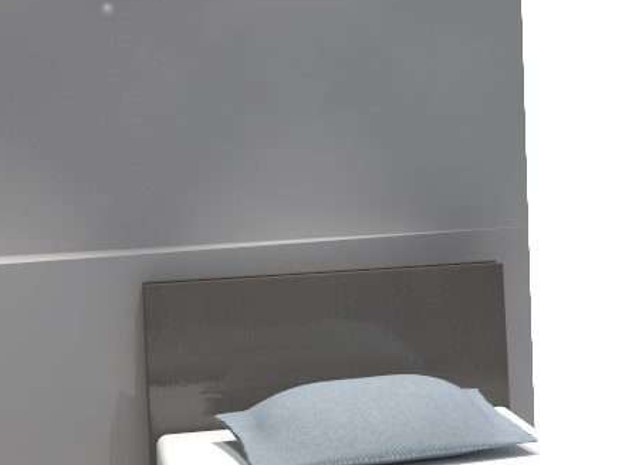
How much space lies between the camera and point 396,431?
3085 mm

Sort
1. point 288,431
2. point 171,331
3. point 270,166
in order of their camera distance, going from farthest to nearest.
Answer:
point 270,166, point 171,331, point 288,431

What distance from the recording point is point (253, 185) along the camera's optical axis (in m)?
3.72

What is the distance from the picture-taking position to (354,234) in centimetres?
379

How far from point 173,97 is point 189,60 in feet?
0.38

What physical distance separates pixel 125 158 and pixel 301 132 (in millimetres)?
523

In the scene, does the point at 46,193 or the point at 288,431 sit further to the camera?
the point at 46,193

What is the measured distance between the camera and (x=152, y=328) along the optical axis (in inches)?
137

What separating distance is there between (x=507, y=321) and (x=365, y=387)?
2.68 feet

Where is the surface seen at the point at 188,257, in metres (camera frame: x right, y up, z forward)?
(-0.35, -0.07, 3.58)

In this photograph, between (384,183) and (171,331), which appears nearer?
(171,331)

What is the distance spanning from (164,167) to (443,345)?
954 mm

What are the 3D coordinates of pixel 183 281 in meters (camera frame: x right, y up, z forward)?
(-0.36, -0.14, 3.55)

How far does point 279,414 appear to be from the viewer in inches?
124

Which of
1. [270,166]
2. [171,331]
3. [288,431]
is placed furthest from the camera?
[270,166]

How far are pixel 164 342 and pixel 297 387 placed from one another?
439 millimetres

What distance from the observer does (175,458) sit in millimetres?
3232

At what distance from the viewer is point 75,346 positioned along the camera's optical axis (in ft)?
11.5

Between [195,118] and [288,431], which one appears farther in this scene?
[195,118]

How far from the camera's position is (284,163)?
3730 millimetres

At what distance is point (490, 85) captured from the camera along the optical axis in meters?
3.82

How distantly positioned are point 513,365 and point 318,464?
1.10 m

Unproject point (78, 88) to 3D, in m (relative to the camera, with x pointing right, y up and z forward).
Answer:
(-0.67, 0.41, 3.60)
